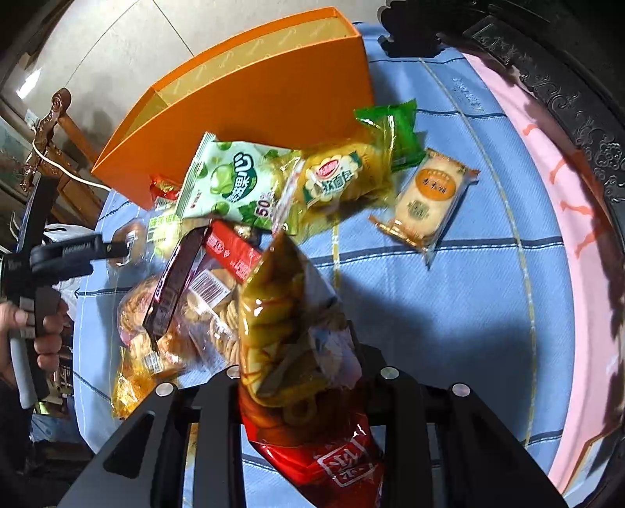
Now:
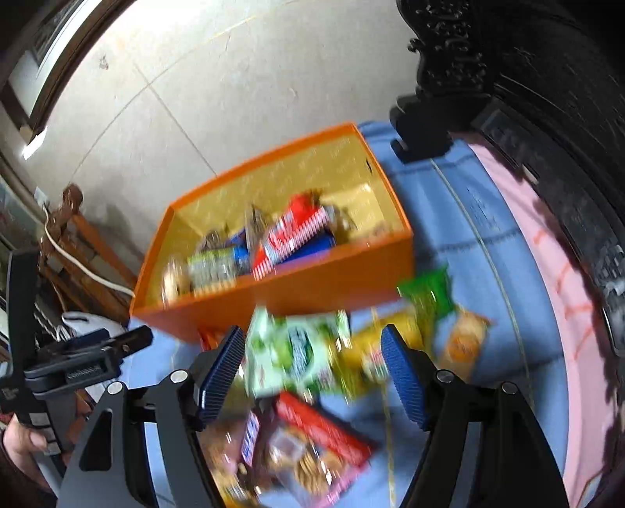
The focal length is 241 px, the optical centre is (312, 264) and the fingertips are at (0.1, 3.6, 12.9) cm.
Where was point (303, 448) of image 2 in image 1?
[227, 294]
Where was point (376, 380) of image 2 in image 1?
[320, 196]
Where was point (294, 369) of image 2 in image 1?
[232, 194]
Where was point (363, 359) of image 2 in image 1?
[307, 175]
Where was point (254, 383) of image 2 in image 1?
[186, 208]
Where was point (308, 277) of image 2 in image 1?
[255, 83]
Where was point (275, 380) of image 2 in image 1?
[209, 202]
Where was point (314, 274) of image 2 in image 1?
[262, 78]
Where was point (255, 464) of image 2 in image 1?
[169, 310]
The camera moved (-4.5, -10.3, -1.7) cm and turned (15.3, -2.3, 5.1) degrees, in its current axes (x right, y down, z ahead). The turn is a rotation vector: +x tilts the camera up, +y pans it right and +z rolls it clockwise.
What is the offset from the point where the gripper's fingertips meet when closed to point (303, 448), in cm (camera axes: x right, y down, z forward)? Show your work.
Same point in image 1: (227, 294)
Lens distortion: too large to triangulate
Depth ≈ 18.1 cm
Right of the camera ≈ -0.9 cm
Down from the camera ≈ 17.5 cm
Offset = (right, down, depth) - fingertips = (-0.9, 17.5, 18.1) - (0.1, 3.6, 12.9) = (-1.0, 13.9, 5.2) cm
Between the fingers? no
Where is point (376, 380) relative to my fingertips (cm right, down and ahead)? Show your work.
Same point in image 1: (320, 196)
Lens distortion: too large to triangulate
Depth ≈ 18.9 cm
Right of the camera ≈ 5.6 cm
Down from the camera ≈ 10.1 cm
Offset = (right, down, depth) - fingertips = (5.6, 10.1, 18.9) - (0.1, 3.6, 12.9) = (5.5, 6.5, 6.0) cm
Between the fingers? no
